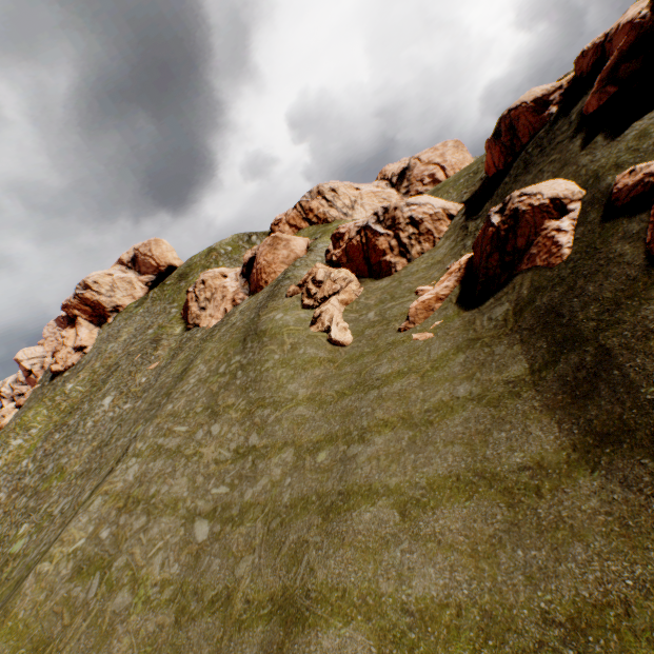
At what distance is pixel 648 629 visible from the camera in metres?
5.20

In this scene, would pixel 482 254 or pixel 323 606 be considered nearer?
pixel 323 606

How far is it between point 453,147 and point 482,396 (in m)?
59.0

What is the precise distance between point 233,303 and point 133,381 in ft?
51.9

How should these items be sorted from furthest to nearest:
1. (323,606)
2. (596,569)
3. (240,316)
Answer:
(240,316) > (323,606) > (596,569)

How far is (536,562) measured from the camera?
6920 mm

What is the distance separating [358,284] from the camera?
97.0 feet

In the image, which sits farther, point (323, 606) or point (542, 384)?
point (542, 384)

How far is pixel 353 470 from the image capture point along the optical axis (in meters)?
12.4

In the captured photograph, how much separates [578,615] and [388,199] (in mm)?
58130

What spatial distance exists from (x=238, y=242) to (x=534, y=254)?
62589mm

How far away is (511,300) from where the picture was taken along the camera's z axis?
44.8 ft

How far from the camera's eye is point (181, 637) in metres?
11.5

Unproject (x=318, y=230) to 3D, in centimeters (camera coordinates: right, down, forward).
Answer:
(-137, -1568, 5433)

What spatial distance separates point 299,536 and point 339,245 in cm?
2812

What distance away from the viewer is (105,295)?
72.6 meters

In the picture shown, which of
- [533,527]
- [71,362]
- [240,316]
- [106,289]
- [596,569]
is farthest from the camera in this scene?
[106,289]

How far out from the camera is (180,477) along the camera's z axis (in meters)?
19.3

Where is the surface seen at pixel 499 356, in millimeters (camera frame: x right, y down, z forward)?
(6244, 1055, 12220)

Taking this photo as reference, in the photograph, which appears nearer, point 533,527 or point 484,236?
point 533,527

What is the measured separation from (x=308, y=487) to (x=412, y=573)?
5962 millimetres

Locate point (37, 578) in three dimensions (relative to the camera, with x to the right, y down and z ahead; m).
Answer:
(-15.30, 13.28, 17.76)

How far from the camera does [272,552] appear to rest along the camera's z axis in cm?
1196
